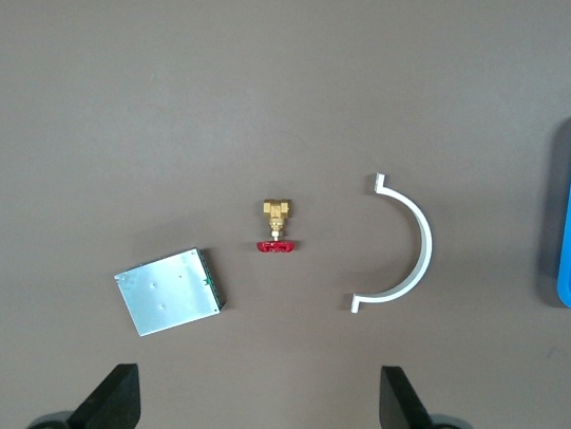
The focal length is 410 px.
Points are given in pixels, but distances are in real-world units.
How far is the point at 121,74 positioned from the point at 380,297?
1.571 feet

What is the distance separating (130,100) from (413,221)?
1.423 feet

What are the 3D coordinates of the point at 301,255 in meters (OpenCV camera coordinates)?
(0.023, 0.060, 0.595)

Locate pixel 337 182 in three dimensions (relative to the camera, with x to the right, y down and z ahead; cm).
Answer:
(7.3, -4.5, 57.7)

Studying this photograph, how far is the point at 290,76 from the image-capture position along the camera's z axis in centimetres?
56.3

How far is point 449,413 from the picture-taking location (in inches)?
24.01

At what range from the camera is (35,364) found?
0.648 meters

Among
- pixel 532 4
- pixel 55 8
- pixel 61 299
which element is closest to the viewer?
pixel 532 4

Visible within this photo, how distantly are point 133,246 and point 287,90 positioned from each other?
1.051ft

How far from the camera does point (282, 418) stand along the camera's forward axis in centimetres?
63.1

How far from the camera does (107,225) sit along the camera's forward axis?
0.610m

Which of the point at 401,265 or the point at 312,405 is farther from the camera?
the point at 312,405

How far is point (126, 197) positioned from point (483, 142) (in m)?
0.510

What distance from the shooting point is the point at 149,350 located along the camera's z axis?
24.85 inches

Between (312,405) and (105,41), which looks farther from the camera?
(312,405)

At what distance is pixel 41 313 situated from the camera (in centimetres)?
63.5

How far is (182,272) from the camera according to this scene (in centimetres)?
57.3

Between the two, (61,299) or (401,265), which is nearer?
(401,265)

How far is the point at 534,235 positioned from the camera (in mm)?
567

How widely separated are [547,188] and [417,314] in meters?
0.248

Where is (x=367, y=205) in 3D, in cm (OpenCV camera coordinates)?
(11.6, -1.2, 57.9)

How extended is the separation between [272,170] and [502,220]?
32.9 cm

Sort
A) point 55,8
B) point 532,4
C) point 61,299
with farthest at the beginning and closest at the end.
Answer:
point 61,299 → point 55,8 → point 532,4
